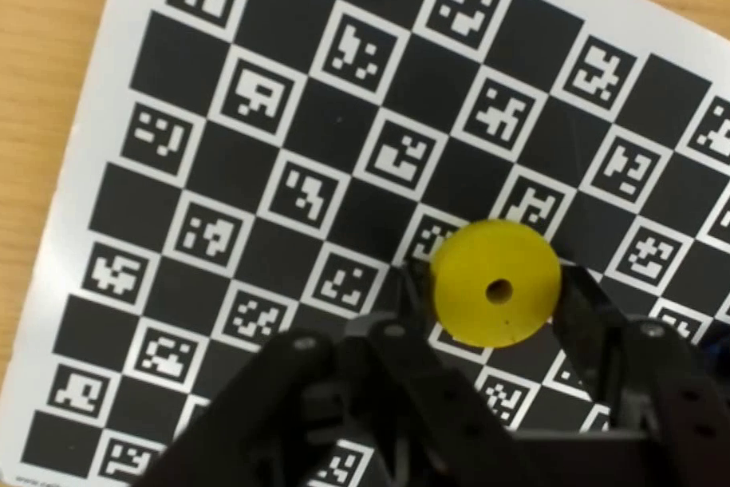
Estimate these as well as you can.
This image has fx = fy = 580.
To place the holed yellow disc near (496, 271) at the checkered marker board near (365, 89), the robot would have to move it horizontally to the left in the image.
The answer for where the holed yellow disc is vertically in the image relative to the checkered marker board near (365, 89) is down.
